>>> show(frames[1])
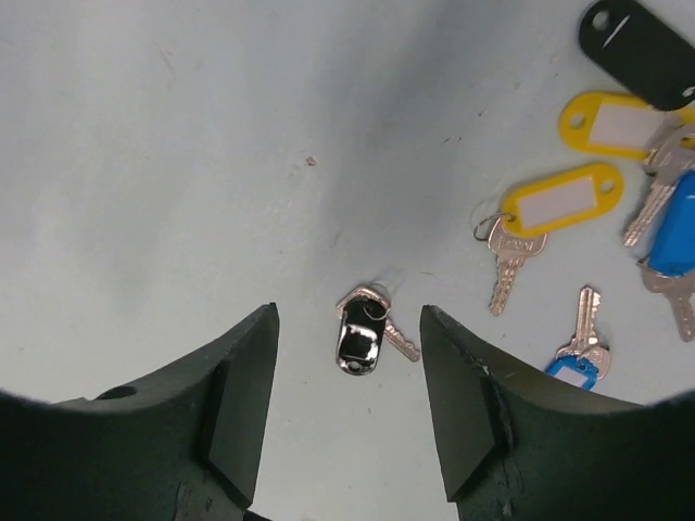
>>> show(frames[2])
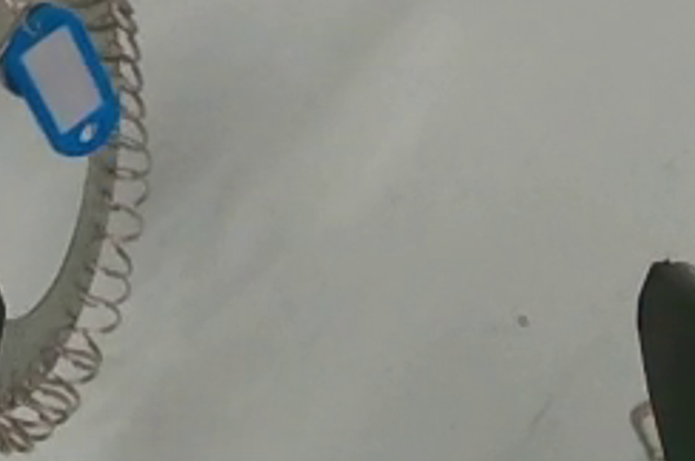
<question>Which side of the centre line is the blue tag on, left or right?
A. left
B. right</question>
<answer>A.</answer>
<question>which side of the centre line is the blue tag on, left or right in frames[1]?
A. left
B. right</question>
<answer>B.</answer>
